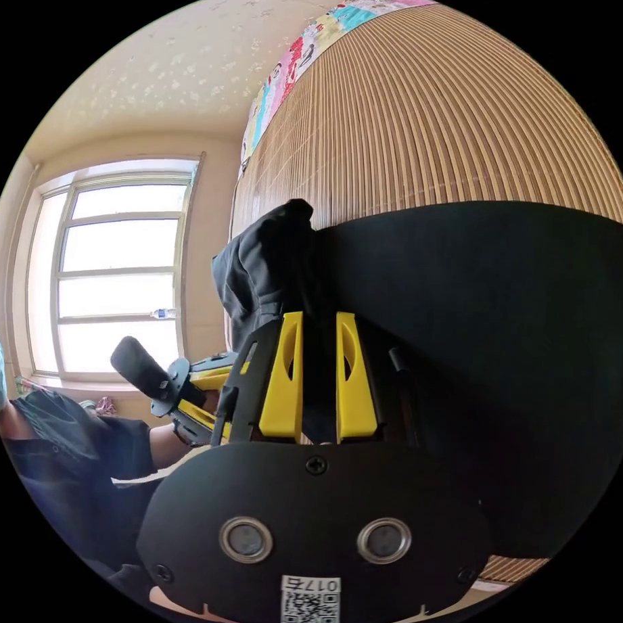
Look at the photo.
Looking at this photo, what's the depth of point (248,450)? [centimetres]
4.6cm
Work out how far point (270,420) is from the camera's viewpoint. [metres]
0.061m
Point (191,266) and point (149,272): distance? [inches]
18.4in
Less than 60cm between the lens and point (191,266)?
nope
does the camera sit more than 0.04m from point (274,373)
yep
